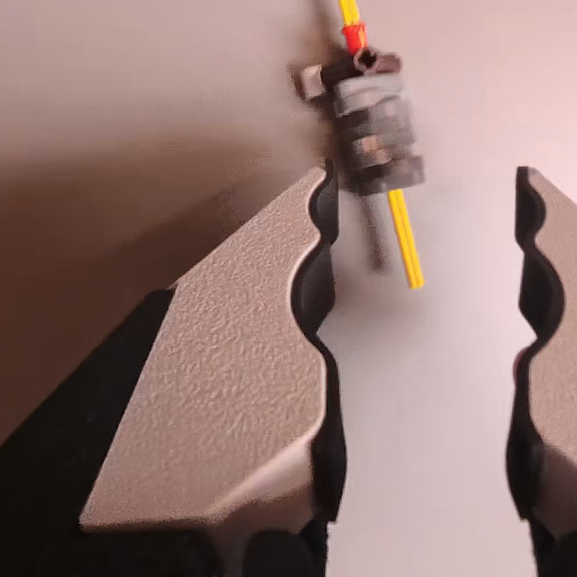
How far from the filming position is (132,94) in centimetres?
18.2

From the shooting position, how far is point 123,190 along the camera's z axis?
18.8cm

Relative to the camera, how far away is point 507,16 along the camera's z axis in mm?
165

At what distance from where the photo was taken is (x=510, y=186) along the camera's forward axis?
6.89 inches

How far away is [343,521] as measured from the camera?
0.655 feet

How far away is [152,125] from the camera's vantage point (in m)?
0.18

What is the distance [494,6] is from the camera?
0.17m
